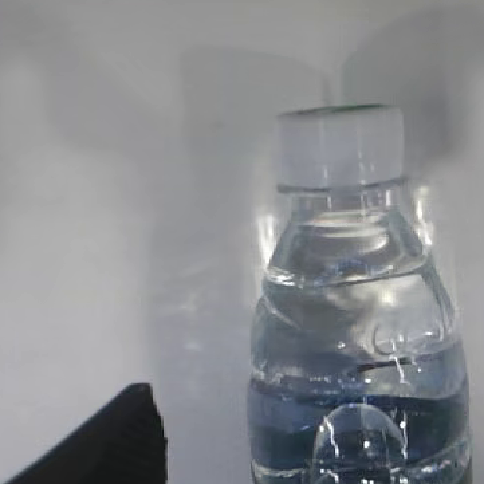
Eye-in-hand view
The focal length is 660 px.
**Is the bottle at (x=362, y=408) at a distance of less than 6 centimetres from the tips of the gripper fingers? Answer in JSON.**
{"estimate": true}

